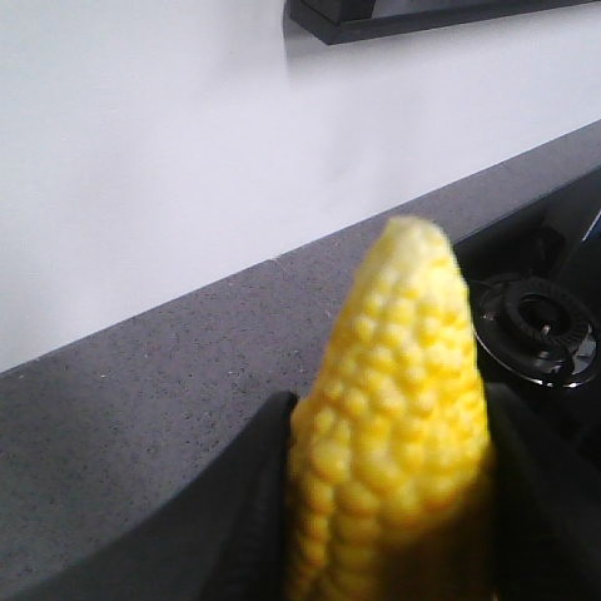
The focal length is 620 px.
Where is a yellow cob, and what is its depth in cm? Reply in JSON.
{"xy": [392, 453], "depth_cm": 9.3}
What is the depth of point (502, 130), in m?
1.005
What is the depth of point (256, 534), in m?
0.083
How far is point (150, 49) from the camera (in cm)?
47.5
